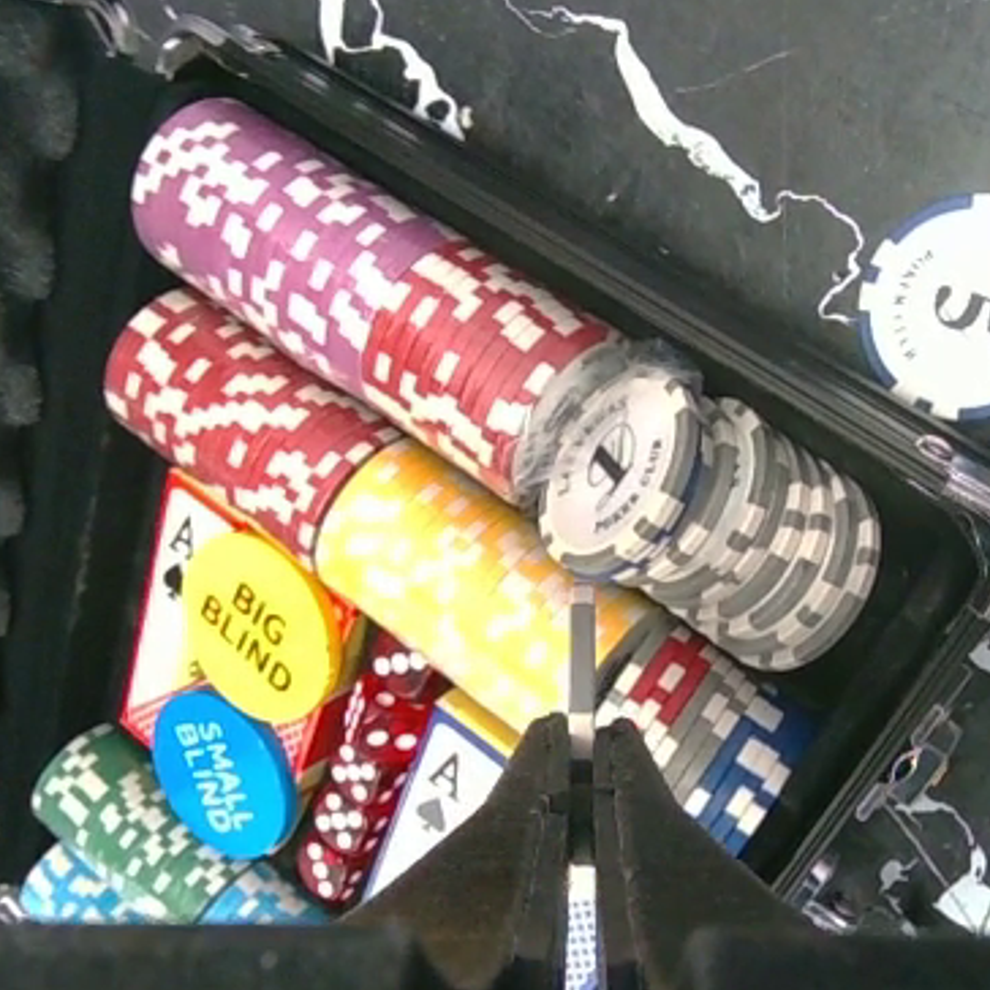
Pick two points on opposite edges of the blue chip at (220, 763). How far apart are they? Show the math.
True span ≈ 4.9 cm
Opposite edges: (185, 692), (265, 853)
Span in the image = sqrt((265 - 185)^2 + (853 - 692)^2) = 180 px
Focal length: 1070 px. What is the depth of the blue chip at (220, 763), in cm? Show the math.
Distance from the camera = focal length * true span / span in the image = 1070 * 4.9 / 180 = 29.1 cm
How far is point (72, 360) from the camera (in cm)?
25.7
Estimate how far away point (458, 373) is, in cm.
19.6
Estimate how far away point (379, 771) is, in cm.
26.7
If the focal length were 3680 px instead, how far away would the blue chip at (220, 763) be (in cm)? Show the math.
Distance from the camera = focal length * true span / span in the image = 3680 * 4.9 / 180 = 100.2 cm
